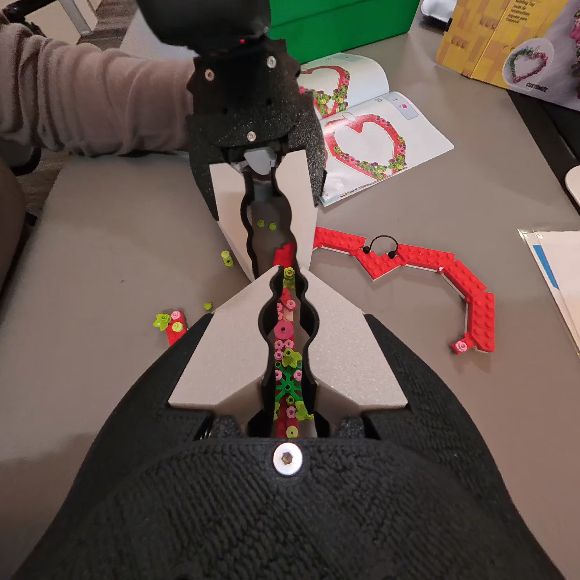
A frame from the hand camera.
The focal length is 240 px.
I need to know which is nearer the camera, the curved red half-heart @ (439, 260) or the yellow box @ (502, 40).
the curved red half-heart
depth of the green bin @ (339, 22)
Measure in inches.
~13.1 in
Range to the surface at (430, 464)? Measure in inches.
~1.9 in
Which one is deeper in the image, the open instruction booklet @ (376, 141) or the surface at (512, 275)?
the open instruction booklet @ (376, 141)
